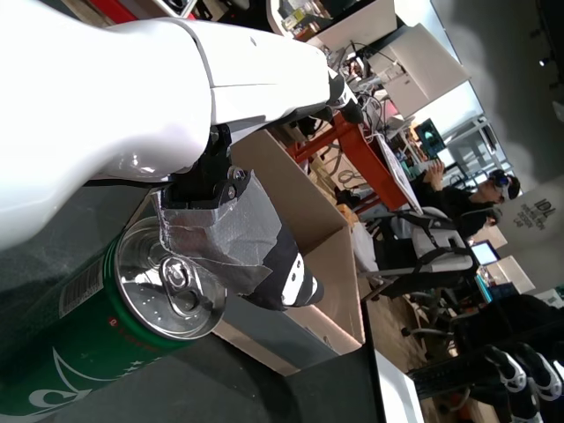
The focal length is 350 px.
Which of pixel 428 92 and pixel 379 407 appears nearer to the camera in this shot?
pixel 379 407

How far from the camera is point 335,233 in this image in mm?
492

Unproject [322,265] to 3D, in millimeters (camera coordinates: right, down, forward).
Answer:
(43, 72, 466)

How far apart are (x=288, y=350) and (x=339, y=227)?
21.4 cm

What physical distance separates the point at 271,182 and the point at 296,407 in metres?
0.247

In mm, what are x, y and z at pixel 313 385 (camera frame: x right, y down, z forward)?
(26, 193, 387)

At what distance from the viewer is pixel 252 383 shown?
313mm

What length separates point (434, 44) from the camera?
1.691 meters

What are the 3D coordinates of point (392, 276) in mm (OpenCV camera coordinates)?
(544, 343, 1856)

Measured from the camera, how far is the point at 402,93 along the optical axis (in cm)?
168.7

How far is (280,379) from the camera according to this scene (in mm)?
347

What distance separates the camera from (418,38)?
174.9 cm

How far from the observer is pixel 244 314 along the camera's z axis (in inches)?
10.92

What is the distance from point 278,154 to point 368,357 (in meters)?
0.352

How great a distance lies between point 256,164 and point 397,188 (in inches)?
41.17

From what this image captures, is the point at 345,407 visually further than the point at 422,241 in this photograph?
No

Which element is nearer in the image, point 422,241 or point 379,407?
point 379,407

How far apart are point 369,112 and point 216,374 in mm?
1553

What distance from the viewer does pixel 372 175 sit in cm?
133.7

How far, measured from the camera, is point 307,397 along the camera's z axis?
36.7cm

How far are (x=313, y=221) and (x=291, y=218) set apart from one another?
3.1cm
